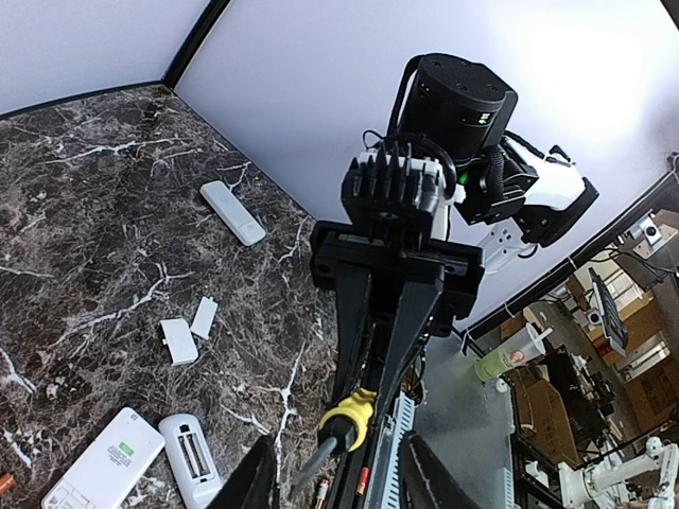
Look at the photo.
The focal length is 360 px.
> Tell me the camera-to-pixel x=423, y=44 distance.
about 63.1 cm
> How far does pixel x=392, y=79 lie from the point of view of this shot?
about 68.1 cm
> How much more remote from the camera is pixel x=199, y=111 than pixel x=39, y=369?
about 55.7 cm
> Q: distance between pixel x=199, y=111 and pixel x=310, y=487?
about 83.2 cm
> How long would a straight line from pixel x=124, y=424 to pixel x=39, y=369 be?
about 10.2 cm
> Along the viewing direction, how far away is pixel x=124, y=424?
about 28.1 cm
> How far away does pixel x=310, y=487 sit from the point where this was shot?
about 38.4 cm
